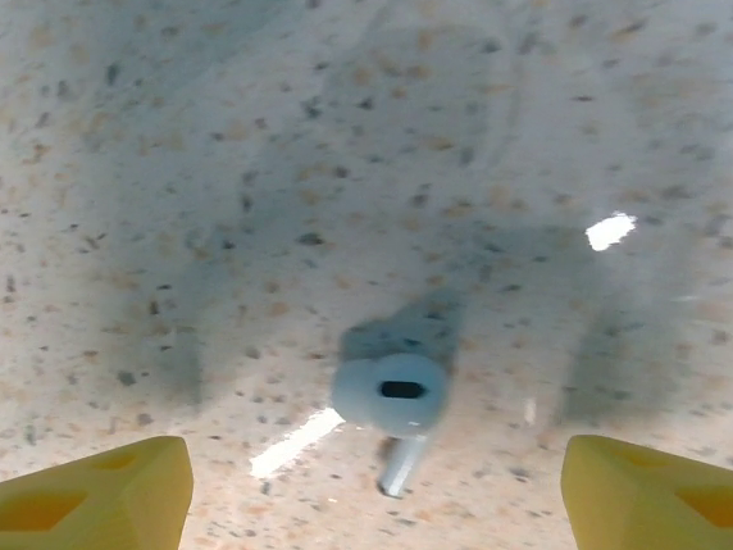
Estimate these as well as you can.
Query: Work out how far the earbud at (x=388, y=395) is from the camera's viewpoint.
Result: From the viewpoint of this photo, the earbud at (x=388, y=395) is 8.7 centimeters away.
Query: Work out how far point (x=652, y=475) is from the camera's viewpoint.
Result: From the viewpoint of this photo, point (x=652, y=475) is 7.3 centimeters away.
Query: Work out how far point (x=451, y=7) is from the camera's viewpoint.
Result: From the viewpoint of this photo, point (x=451, y=7) is 7.8 centimeters away.
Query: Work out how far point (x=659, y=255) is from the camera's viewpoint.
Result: From the viewpoint of this photo, point (x=659, y=255) is 8.8 centimeters away.
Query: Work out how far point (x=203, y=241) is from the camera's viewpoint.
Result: From the viewpoint of this photo, point (x=203, y=241) is 9.3 centimeters away.
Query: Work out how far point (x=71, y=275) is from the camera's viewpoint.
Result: From the viewpoint of this photo, point (x=71, y=275) is 9.7 centimeters away.
